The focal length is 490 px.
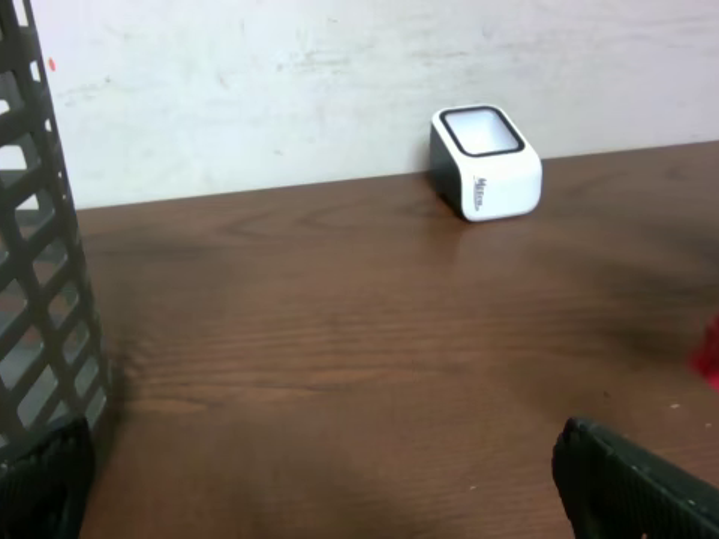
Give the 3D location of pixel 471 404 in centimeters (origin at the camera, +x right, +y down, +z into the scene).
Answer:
(7.1, 8.7, 31.8)

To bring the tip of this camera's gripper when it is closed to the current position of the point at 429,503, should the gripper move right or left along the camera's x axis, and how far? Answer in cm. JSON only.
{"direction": "right", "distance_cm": 4.5}

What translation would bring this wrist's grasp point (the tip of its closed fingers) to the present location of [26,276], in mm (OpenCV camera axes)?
(-122, -31, 85)

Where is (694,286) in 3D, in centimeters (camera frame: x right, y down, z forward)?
(27.5, 1.4, 42.3)

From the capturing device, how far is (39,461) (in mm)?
78

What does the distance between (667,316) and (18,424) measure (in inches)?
16.74

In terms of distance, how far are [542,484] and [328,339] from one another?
17.1 centimetres

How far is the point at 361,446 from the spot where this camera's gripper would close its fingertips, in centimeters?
20.8

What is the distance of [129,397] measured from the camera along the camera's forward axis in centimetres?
32.0

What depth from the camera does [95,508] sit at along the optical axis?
253 millimetres

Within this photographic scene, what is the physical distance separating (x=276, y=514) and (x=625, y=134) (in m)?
0.65

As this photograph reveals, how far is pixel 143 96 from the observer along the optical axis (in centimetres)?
52.2

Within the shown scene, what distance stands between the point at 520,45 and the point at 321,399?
48.1 centimetres

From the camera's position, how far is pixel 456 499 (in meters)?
0.26

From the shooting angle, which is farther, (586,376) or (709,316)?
(709,316)

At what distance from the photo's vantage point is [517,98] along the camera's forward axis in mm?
613

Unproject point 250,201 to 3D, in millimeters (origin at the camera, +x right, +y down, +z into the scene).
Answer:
(-132, -82, 580)

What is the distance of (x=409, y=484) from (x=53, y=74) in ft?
1.75

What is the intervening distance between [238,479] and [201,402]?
0.222 feet

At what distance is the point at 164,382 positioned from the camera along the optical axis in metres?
0.33

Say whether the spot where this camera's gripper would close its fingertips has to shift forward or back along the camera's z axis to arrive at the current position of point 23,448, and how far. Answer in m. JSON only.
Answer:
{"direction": "back", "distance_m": 0.020}

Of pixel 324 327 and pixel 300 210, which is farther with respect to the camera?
pixel 300 210

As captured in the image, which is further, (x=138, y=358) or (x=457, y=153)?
(x=457, y=153)

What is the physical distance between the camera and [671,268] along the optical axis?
445 mm

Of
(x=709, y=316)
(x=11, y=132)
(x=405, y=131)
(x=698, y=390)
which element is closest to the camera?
(x=11, y=132)

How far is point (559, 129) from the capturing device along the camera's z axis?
647 millimetres

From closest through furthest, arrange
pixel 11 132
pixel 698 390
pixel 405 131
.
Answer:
pixel 11 132 < pixel 698 390 < pixel 405 131
